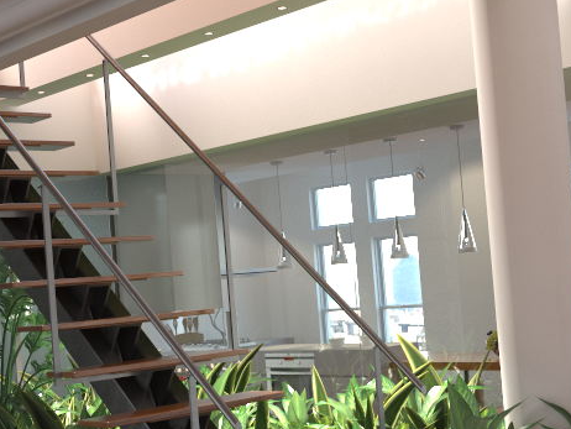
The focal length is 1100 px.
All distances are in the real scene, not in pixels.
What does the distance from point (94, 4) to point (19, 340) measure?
4335mm

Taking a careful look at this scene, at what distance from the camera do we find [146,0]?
3180mm

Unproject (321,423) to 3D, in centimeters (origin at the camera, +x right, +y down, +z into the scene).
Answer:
(19, 105, 551)

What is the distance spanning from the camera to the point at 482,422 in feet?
12.3

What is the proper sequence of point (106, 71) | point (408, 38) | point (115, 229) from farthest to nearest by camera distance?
point (115, 229)
point (408, 38)
point (106, 71)

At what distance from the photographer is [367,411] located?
440 centimetres

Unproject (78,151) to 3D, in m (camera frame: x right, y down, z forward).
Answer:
(-1.40, -0.43, 7.58)

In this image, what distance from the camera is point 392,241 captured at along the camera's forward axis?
5.74 metres

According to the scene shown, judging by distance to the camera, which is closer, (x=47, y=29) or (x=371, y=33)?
(x=47, y=29)

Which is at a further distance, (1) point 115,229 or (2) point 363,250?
(1) point 115,229

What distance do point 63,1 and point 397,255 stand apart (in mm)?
2929

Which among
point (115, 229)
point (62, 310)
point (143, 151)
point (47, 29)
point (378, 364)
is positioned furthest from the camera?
point (115, 229)

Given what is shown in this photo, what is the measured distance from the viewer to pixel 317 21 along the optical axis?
19.5 feet

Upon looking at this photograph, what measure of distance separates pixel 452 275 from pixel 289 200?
50.6 inches

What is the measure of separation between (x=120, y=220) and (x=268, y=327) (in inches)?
66.9

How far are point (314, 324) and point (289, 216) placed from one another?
642 millimetres

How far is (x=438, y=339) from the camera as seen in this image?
217 inches

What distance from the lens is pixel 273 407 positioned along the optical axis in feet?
17.8

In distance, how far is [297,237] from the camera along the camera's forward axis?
20.7ft

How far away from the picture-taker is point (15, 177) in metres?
4.89

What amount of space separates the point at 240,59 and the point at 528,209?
2.90m

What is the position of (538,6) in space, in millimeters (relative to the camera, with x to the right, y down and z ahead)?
(926, -761, 3971)
